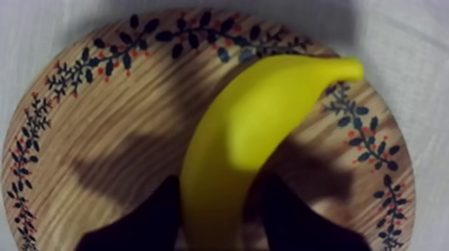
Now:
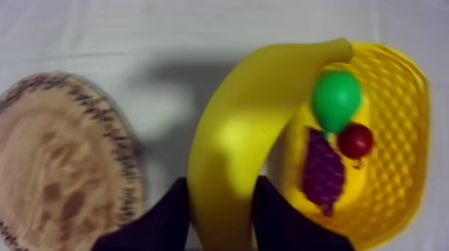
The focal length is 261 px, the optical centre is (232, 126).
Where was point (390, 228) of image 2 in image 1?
out of view
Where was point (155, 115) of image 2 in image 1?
[438, 161]
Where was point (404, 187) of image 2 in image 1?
out of view
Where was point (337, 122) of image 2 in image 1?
out of view
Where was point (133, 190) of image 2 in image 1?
out of view
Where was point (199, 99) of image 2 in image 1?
out of view
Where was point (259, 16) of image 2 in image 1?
out of view
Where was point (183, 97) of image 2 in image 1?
out of view
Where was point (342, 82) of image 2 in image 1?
out of view
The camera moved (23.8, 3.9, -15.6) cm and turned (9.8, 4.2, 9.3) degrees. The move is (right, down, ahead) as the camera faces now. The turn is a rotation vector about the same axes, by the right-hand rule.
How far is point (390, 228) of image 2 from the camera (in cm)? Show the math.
Same point in image 1: out of view, so can't triangulate
Depth ≈ 24.6 cm
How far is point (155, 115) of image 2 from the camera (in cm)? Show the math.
Same point in image 1: (438, 161)
Lens distortion: too large to triangulate
Depth ≈ 30.7 cm
